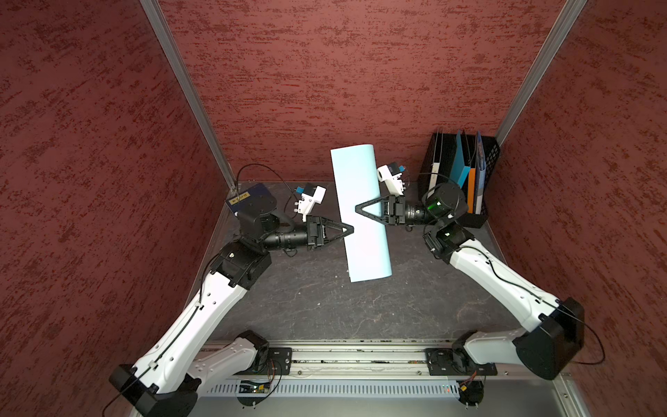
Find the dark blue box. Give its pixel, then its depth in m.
(256, 201), 0.468 m
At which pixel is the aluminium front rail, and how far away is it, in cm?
(317, 370), 74.3 cm
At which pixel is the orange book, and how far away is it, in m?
(472, 171), 0.885 m
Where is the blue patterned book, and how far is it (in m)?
(480, 163), 0.924 m
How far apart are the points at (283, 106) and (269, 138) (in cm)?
17.0
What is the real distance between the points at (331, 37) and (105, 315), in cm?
96.0
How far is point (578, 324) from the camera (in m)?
0.42
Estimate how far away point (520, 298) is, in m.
0.44
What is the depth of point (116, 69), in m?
0.62
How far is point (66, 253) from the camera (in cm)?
51.4
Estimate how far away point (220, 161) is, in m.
1.12
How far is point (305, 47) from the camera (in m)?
0.80
